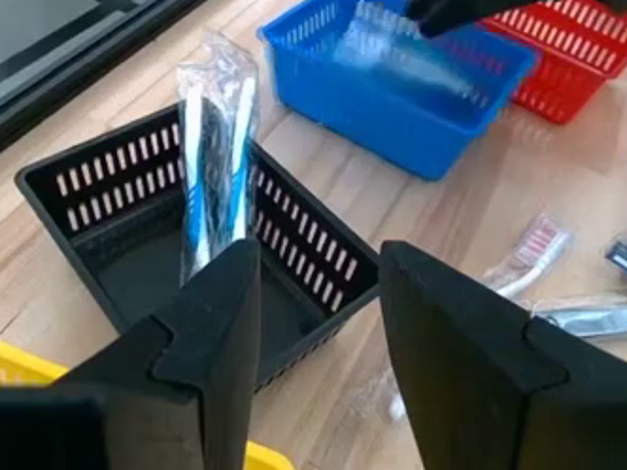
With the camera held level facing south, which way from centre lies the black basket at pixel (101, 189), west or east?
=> east
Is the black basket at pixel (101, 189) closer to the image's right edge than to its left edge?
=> no
